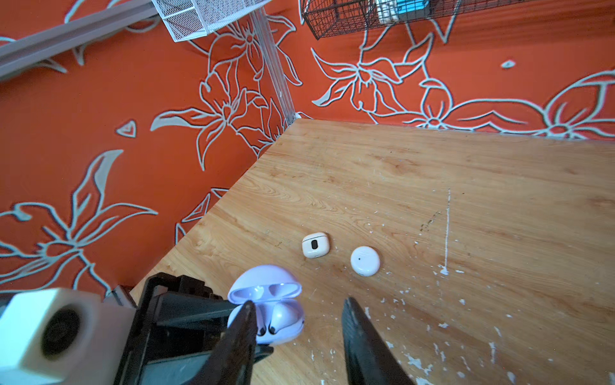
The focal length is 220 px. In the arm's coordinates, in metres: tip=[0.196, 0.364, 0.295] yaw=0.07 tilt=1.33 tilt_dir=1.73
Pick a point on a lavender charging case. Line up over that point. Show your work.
Lavender charging case: pixel (286, 333)
Spot straight below the gripper: below the picture
Error right in the picture ≈ -0.024 m
Error up in the picture ≈ 0.006 m
Picture right, in the arm's axes = (cos(yaw), sin(yaw)) = (cos(0.07), sin(0.07)) = (0.998, 0.070)
Picture up, in the arm's axes = (-sin(yaw), cos(yaw)) = (-0.070, 0.998)
Move = error right × picture right + error up × picture up = -0.024 × (0.998, 0.070) + 0.006 × (-0.070, 0.998) = (-0.024, 0.004) m
New position = tip + move = (0.196, 0.364) + (-0.024, 0.004) = (0.172, 0.368) m
Length of the move = √((-0.024)² + 0.004²) = 0.024 m
Lined up already (within 0.02 m)? 0.024 ≥ 0.02, so no
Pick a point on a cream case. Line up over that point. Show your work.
Cream case: pixel (315, 244)
Spot straight below the gripper: below the picture
Error right in the picture ≈ -0.054 m
Error up in the picture ≈ 0.204 m
Picture right, in the arm's axes = (cos(yaw), sin(yaw)) = (cos(0.07), sin(0.07)) = (0.998, 0.070)
Picture up, in the arm's axes = (-sin(yaw), cos(yaw)) = (-0.070, 0.998)
Move = error right × picture right + error up × picture up = -0.054 × (0.998, 0.070) + 0.204 × (-0.070, 0.998) = (-0.068, 0.200) m
New position = tip + move = (0.196, 0.364) + (-0.068, 0.200) = (0.128, 0.564) m
Length of the move = √((-0.068)² + 0.200²) = 0.211 m
Lined up already (within 0.02 m)? 0.211 ≥ 0.02, so no
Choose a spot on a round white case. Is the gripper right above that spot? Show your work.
Round white case: pixel (365, 260)
Spot straight below the gripper: below the picture
Error right in the picture ≈ 0.030 m
Error up in the picture ≈ 0.159 m
Picture right, in the arm's axes = (cos(yaw), sin(yaw)) = (cos(0.07), sin(0.07)) = (0.998, 0.070)
Picture up, in the arm's axes = (-sin(yaw), cos(yaw)) = (-0.070, 0.998)
Move = error right × picture right + error up × picture up = 0.030 × (0.998, 0.070) + 0.159 × (-0.070, 0.998) = (0.019, 0.161) m
New position = tip + move = (0.196, 0.364) + (0.019, 0.161) = (0.215, 0.525) m
Length of the move = √(0.019² + 0.161²) = 0.162 m
Lined up (within 0.02 m)? 0.162 ≥ 0.02, so no
